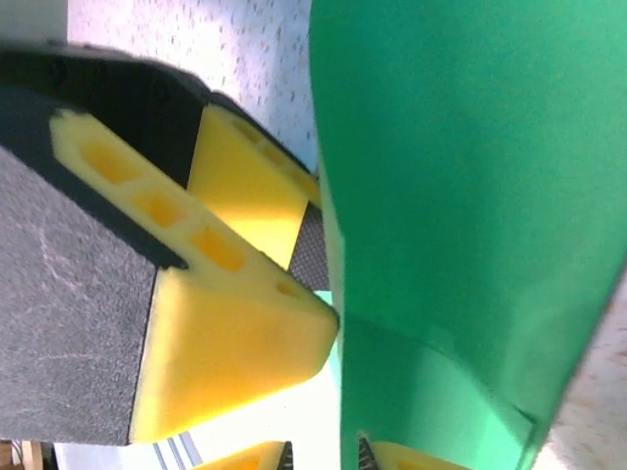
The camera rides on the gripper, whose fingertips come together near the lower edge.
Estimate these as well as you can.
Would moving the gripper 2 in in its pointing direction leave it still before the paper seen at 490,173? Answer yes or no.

no

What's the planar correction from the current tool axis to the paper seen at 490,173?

Go 3.5 cm to the right and 4.9 cm up.

